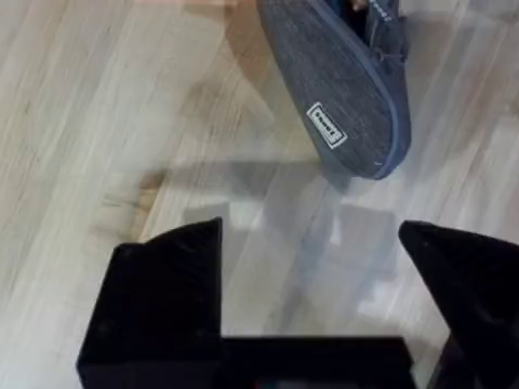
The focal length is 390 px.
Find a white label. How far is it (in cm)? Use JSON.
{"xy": [335, 136], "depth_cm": 31.3}
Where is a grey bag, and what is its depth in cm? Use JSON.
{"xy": [337, 44], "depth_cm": 26.8}
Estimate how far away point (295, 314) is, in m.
0.35
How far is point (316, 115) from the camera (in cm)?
31.7
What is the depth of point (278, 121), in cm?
35.6
